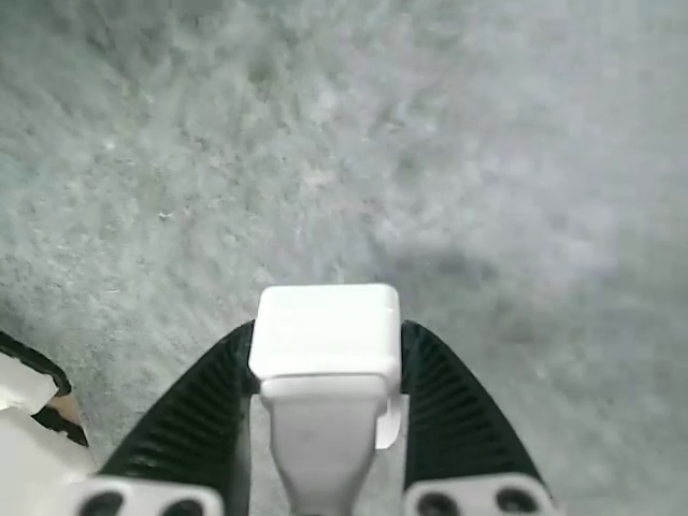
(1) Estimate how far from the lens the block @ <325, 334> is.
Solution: 11.3 centimetres
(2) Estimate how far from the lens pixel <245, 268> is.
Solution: 15.3 centimetres
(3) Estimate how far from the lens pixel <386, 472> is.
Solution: 20.5 centimetres
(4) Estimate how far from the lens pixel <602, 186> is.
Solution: 11.0 centimetres
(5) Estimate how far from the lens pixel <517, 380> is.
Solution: 15.4 centimetres
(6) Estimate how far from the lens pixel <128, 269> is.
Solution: 16.7 centimetres
